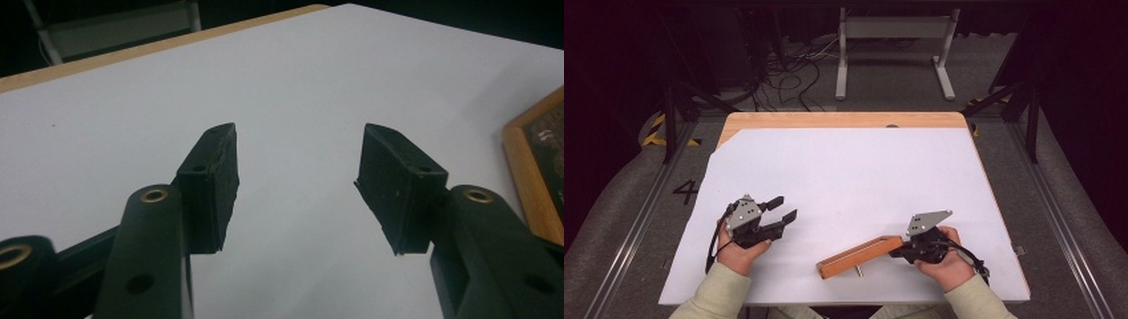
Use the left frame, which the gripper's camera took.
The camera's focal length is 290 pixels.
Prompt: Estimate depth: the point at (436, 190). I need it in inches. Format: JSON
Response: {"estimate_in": 3.0}

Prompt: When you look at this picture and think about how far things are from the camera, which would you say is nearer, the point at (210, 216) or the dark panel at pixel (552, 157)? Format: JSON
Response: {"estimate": "point at (210, 216)"}

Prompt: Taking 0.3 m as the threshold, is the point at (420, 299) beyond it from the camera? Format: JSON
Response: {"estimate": false}

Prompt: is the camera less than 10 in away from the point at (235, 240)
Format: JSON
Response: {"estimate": true}

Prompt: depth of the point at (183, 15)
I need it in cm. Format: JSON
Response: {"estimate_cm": 200.9}

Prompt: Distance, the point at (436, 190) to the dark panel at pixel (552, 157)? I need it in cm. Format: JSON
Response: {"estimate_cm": 19.8}

